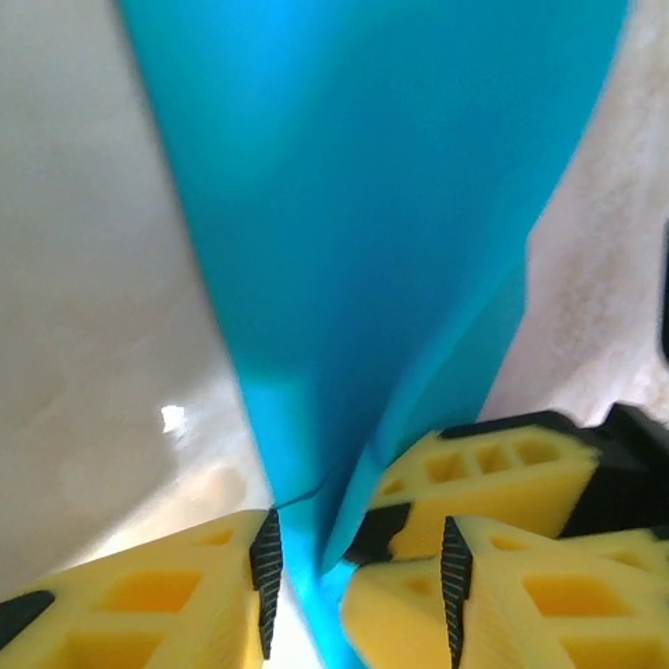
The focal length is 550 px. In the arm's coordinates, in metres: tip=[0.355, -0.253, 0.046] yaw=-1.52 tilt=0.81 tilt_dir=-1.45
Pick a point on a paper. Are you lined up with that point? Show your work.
Paper: pixel (368, 208)
Spot straight below the gripper: (256, 464)
Offset right in the picture ≈ 0.031 m
Offset up in the picture ≈ 0.049 m
Picture right, in the arm's axes = (cos(yaw), sin(yaw)) = (cos(-1.52), sin(-1.52)) = (0.051, -0.999)
Picture up, in the arm's axes = (-sin(yaw), cos(yaw)) = (0.999, 0.051)
Move = offset right * picture right + offset up * picture up = 0.031 * (0.051, -0.999) + 0.049 * (0.999, 0.051) = (0.051, -0.028) m
Target = tip + move = (0.355, -0.253) + (0.051, -0.028) = (0.406, -0.281) m
Length of the move = sqrt(0.051^2 + (-0.028)^2) = 0.058 m
Lined up (within 0.02 m)? 0.058 >= 0.02, so no
